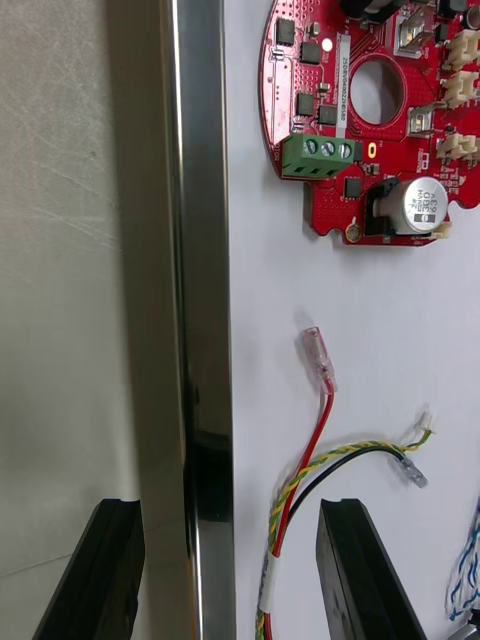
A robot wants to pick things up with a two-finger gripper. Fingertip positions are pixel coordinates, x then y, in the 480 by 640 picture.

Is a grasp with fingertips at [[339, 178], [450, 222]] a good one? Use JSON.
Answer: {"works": false, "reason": "blocked"}

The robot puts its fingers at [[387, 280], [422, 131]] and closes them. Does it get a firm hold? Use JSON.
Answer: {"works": true}

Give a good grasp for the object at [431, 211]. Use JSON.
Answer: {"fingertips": [[394, 280], [423, 134]]}

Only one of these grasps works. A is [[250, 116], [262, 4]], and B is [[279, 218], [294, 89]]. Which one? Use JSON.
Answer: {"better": "B", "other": "misses"}

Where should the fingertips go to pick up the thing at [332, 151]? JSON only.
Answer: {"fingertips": [[302, 215], [316, 103]]}

